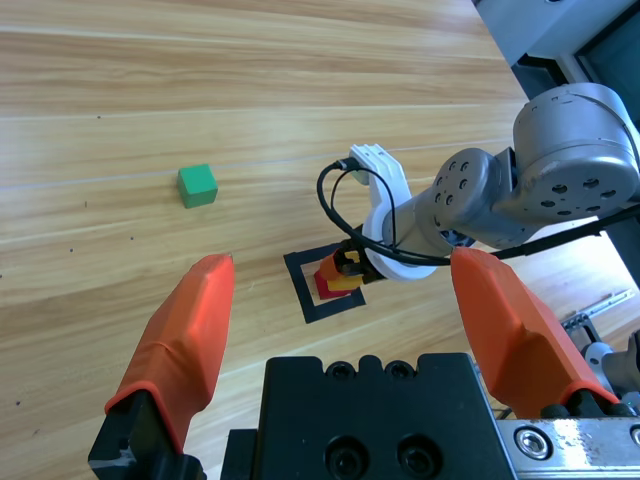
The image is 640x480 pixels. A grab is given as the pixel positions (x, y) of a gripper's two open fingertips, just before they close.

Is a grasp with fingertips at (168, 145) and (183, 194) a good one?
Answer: No

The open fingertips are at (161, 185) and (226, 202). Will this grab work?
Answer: Yes

